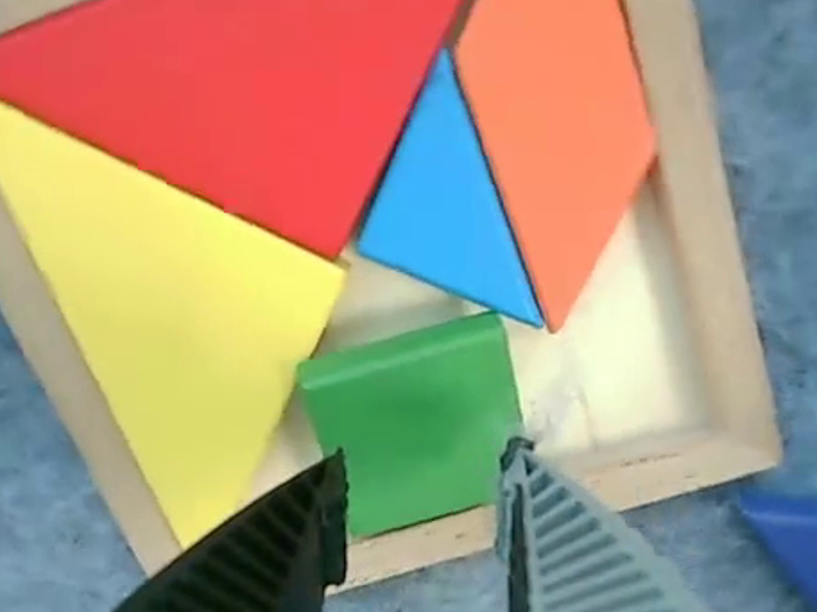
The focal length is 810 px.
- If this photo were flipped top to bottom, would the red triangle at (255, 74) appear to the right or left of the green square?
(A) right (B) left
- B
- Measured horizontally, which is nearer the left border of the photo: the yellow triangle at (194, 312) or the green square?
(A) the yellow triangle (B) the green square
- A
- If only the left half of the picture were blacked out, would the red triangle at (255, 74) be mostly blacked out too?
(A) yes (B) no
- A
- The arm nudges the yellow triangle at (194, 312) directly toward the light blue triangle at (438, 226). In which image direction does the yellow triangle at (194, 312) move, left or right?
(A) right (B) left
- A
